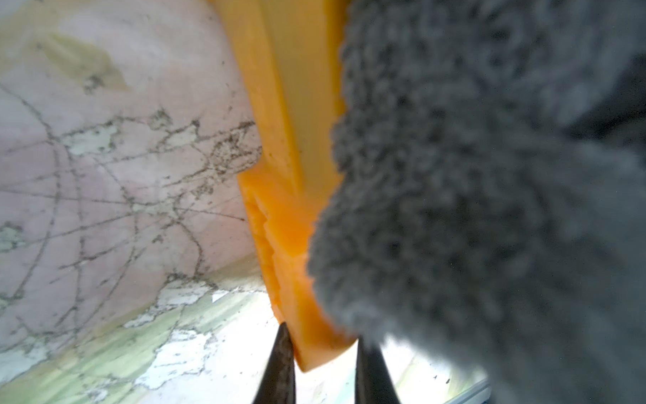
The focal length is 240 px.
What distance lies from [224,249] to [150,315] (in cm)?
3.6

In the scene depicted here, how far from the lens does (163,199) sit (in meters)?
0.092

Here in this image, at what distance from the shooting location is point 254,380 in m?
0.132

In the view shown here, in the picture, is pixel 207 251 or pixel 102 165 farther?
pixel 207 251

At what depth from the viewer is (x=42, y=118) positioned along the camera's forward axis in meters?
0.071

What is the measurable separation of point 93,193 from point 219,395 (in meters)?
0.106

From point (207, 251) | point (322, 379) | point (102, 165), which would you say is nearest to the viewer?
point (102, 165)

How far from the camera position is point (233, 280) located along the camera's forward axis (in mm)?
113

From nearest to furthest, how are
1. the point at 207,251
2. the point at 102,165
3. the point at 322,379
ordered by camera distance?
the point at 102,165 → the point at 207,251 → the point at 322,379

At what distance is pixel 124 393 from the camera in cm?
10.0

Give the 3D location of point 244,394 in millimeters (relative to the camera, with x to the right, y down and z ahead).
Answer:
(-42, 97, 131)

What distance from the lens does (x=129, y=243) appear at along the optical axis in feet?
0.293

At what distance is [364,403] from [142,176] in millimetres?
100

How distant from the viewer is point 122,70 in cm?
7.7

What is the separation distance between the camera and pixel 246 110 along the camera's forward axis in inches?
3.89

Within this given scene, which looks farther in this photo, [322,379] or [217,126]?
[322,379]

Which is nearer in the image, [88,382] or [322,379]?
[88,382]

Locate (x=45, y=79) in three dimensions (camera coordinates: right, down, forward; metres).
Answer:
(-0.080, -0.033, 0.070)

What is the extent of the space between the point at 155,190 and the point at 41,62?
0.141 ft

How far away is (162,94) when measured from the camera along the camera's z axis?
0.084 m

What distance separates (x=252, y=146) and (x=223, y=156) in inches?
0.49

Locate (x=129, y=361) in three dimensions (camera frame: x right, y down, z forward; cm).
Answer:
(-7.8, 6.1, 9.9)
